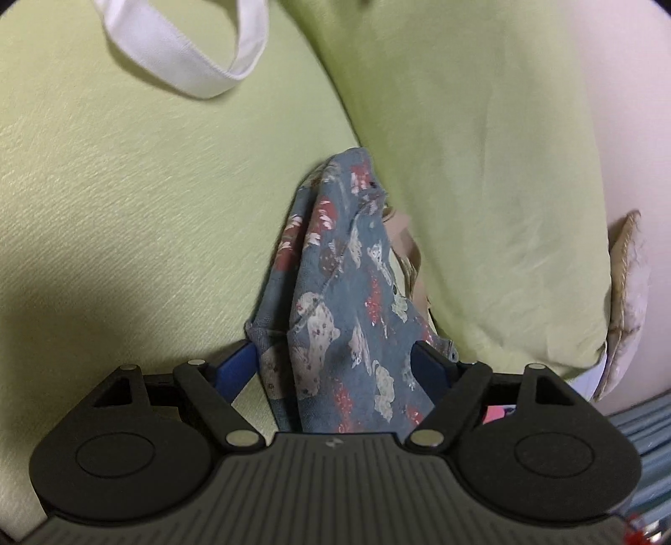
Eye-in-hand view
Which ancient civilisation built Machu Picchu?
The Inca

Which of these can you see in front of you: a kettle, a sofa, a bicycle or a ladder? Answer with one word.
Sofa

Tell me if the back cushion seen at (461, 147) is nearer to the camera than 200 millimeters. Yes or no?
no

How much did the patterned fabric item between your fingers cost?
I can't tell its price from a photo.

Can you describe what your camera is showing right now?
My black gripper is reaching toward a blue-grey patterned fabric item lying on a light green sofa, with a white strap at the top of the view and a small cushion off to the right.

